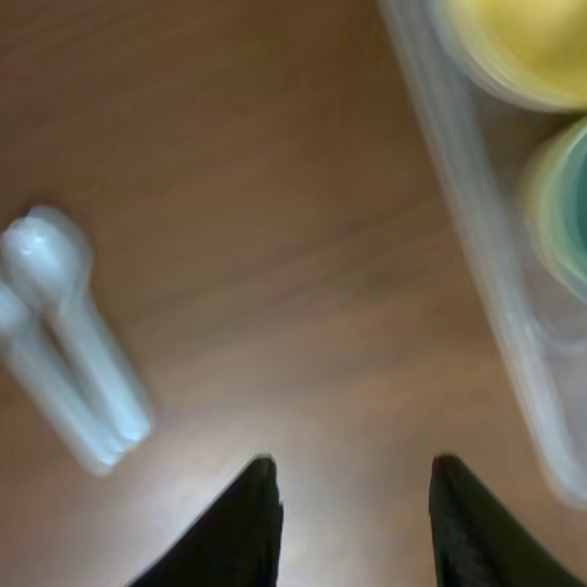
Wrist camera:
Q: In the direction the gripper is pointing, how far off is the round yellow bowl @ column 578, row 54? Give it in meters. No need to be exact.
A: Approx. 0.20 m
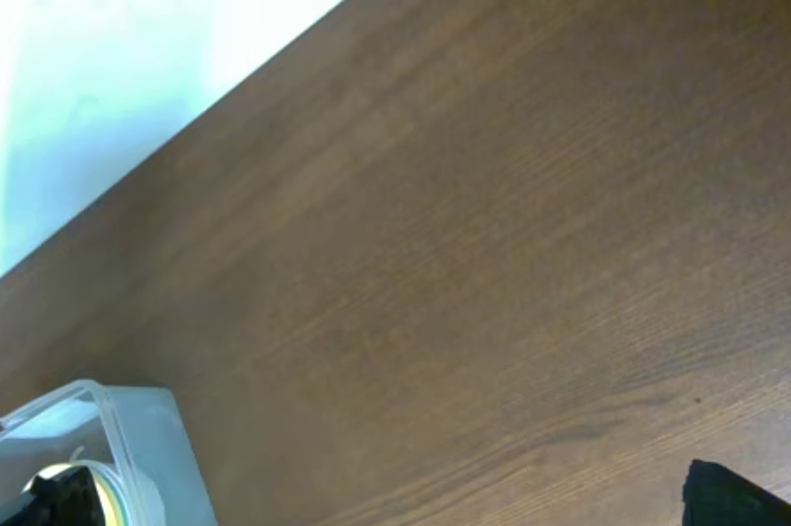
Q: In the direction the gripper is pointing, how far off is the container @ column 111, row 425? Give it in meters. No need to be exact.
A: Approx. 0.28 m
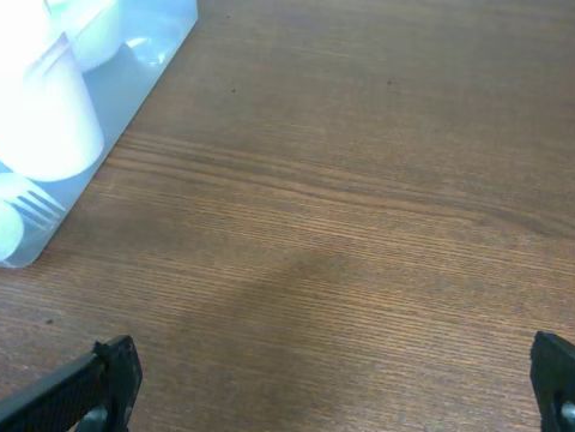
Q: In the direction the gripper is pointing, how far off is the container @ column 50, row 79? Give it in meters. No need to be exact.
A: Approx. 0.14 m
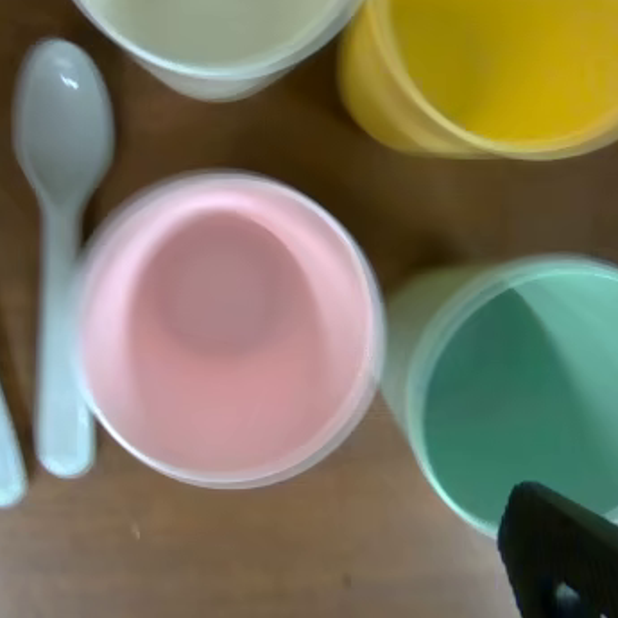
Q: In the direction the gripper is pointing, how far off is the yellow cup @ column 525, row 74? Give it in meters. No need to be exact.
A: Approx. 0.13 m
